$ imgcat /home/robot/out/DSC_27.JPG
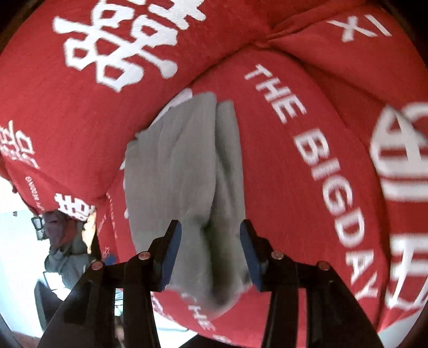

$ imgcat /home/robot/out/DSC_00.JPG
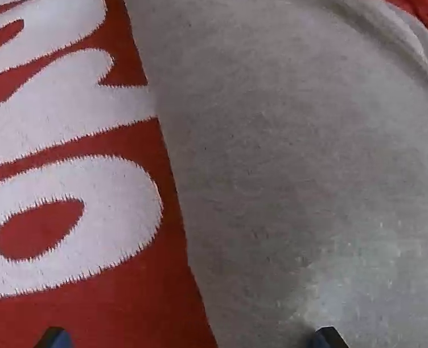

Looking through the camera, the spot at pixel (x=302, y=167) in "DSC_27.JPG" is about 0.160 m away.
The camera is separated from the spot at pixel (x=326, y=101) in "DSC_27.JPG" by 0.149 m.
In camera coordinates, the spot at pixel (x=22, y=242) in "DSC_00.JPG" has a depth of 0.150 m.
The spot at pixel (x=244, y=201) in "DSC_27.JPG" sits 0.186 m from the camera.
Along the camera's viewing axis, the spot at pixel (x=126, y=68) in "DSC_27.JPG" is 0.166 m out.
